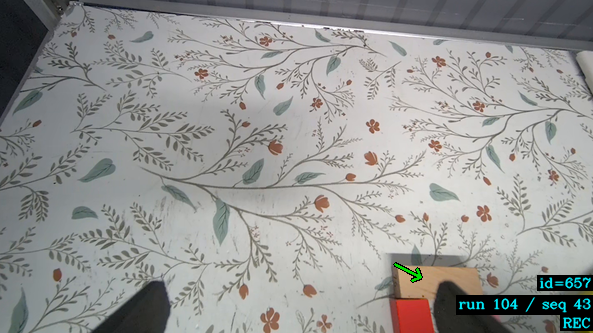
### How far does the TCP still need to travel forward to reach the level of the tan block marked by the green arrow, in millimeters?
106 mm

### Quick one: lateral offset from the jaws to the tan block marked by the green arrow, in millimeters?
right: 107 mm

